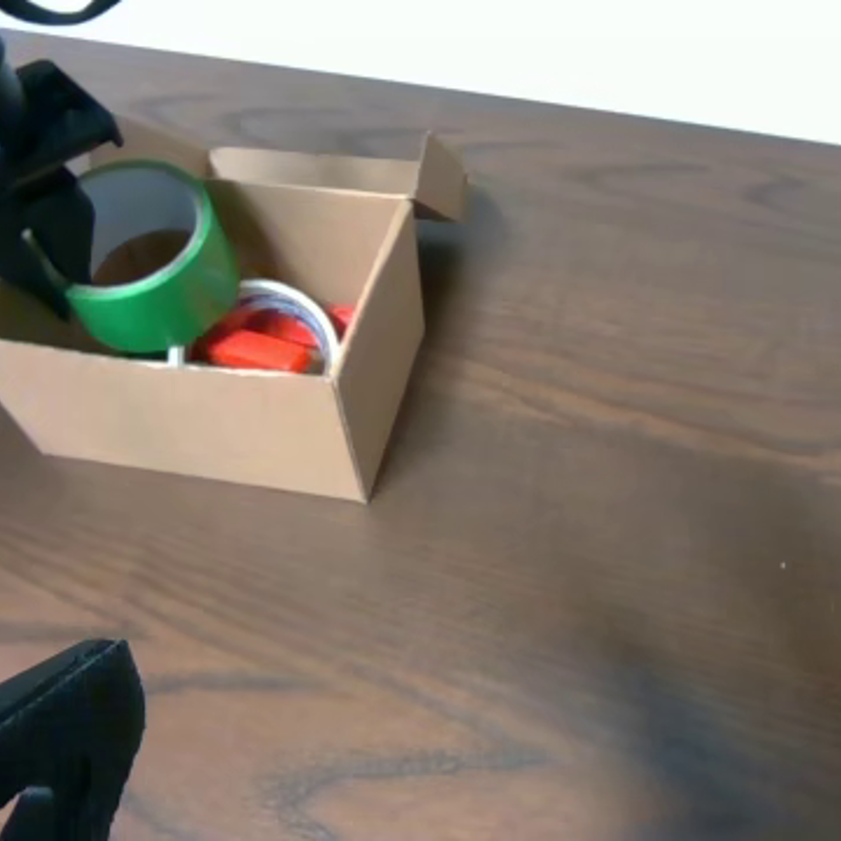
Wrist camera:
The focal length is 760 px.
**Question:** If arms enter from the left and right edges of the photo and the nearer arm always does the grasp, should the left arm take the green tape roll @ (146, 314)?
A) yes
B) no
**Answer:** A) yes

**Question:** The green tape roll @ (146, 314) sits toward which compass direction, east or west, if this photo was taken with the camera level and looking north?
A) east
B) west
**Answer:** B) west

